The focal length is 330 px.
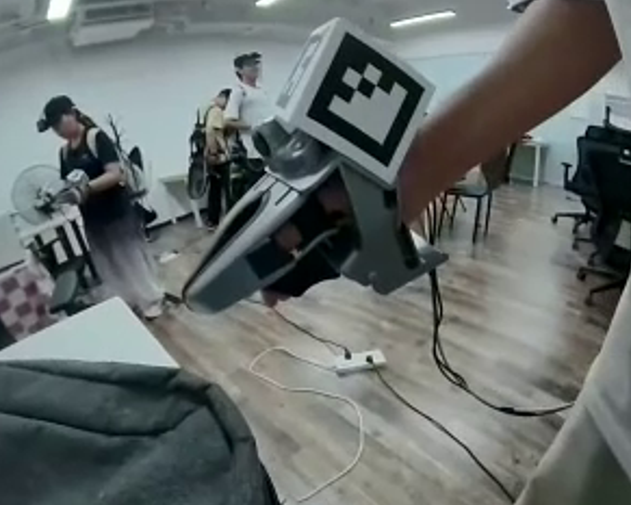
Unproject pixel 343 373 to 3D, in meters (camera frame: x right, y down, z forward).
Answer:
(0.138, 0.512, 1.377)

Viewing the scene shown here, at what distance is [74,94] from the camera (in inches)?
141.08

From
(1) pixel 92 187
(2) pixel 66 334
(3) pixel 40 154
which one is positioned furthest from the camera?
(3) pixel 40 154

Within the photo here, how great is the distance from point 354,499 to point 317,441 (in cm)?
26.3

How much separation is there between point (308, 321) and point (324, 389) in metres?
0.56

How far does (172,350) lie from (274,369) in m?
0.64

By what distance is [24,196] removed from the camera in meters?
3.11

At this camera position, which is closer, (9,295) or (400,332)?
(9,295)

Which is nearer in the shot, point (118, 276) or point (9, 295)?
point (9, 295)

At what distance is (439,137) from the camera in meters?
0.24

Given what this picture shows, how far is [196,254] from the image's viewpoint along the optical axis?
3223 millimetres

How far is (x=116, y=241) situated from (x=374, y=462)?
5.943ft

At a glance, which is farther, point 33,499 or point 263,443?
point 263,443

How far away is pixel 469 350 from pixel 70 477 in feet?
5.42

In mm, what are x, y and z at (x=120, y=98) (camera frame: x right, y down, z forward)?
(-2401, -2241, 4007)

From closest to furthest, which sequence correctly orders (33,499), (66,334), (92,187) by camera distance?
1. (33,499)
2. (66,334)
3. (92,187)

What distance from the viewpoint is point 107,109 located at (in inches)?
153.35

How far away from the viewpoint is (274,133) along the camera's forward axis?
222 mm

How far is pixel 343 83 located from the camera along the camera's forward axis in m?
0.17

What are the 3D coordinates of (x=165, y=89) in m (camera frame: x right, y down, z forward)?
(-1.928, -2.424, 4.437)

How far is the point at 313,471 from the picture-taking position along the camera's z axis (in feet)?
2.97

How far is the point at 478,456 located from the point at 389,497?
349mm

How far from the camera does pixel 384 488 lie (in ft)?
2.75
